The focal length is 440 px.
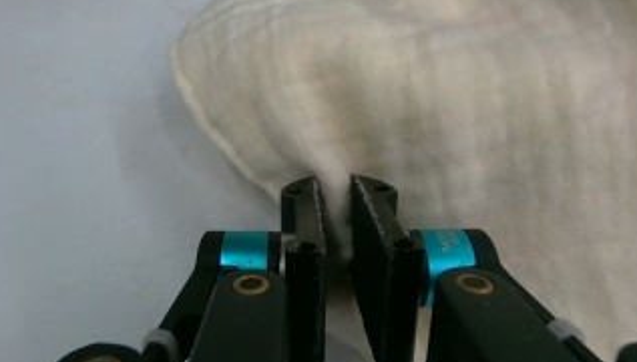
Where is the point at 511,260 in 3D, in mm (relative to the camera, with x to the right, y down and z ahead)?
(44, 18, 103)

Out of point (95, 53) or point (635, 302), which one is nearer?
point (635, 302)

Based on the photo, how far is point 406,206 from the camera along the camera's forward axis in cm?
11.4

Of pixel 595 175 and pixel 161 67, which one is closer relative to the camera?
pixel 595 175

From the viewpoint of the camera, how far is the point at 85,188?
12.1 cm

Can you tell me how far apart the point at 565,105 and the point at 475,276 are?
0.078 metres

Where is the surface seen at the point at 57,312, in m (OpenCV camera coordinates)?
(-0.065, 0.033, 0.103)

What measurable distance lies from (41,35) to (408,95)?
0.429 feet

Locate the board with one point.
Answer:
(13, 159)

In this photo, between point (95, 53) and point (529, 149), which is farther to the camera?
point (95, 53)

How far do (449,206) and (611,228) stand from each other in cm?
3.8

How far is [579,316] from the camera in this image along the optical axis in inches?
3.87

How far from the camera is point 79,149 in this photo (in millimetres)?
128

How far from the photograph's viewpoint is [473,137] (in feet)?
0.385

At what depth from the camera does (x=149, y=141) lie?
13.1cm

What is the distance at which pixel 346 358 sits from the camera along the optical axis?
103mm

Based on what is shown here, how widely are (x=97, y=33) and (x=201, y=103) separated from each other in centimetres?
6.1

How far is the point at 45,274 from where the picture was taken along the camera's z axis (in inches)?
4.24
